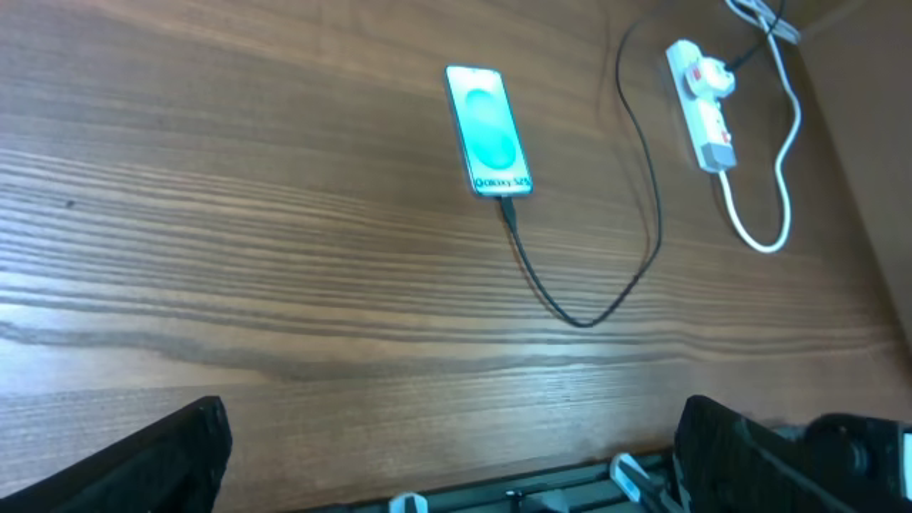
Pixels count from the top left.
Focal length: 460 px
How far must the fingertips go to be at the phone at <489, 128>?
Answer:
Roughly 16.3 in.
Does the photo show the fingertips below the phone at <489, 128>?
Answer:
Yes.
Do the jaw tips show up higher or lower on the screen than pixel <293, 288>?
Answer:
Lower.
